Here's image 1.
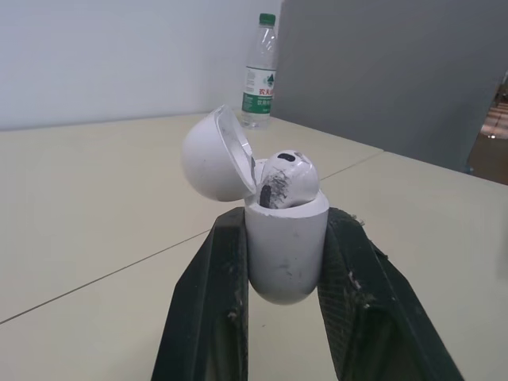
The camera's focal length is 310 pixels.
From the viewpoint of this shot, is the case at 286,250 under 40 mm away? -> nope
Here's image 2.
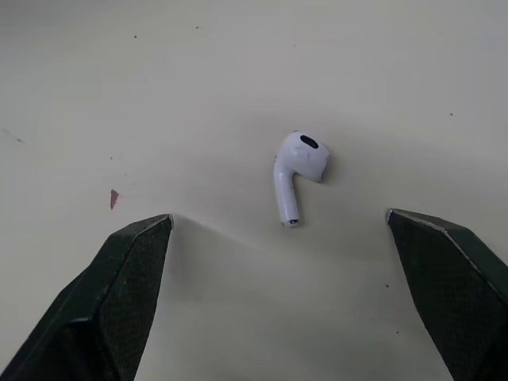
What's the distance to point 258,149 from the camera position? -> 109 mm
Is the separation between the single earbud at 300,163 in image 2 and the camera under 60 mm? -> nope
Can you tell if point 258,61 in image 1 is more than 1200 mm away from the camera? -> nope
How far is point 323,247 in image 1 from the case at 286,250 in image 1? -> 11 mm
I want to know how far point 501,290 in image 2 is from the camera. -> 58 mm
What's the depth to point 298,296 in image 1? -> 78 mm
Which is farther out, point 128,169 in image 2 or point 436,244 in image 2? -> point 128,169 in image 2
